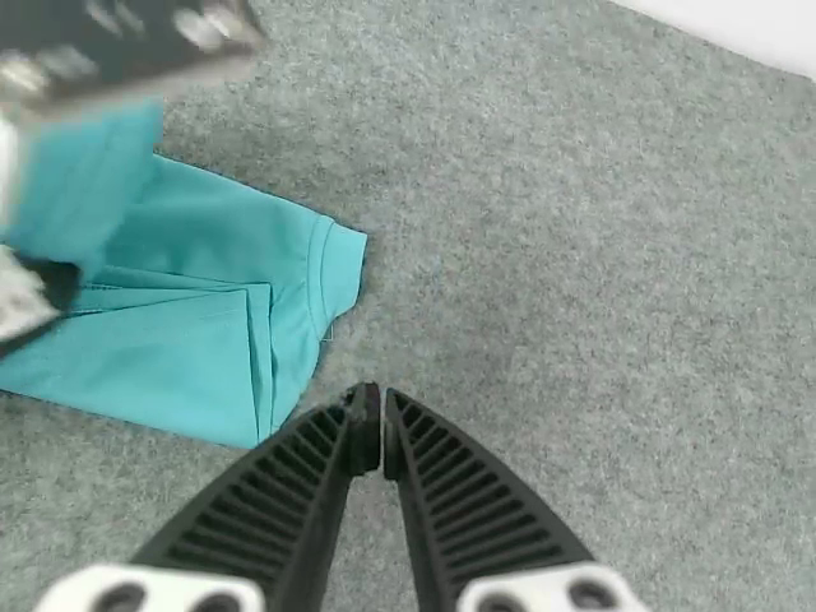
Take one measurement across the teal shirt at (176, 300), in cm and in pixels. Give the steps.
Actual span: about 13.5 cm
Edge pixels: (145, 425), (210, 172)
Span in the image = sqrt((210 - 145)^2 + (425 - 172)^2) = 261 px
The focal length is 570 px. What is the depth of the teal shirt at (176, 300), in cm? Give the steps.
Depth = focal length * actual span / span in the image = 570 * 13.5 / 261 = 29.5 cm
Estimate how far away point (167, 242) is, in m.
0.297
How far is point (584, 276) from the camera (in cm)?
38.6
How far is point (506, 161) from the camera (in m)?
0.386
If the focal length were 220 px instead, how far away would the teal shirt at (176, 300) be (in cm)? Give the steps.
Depth = focal length * actual span / span in the image = 220 * 13.5 / 261 = 11.4 cm
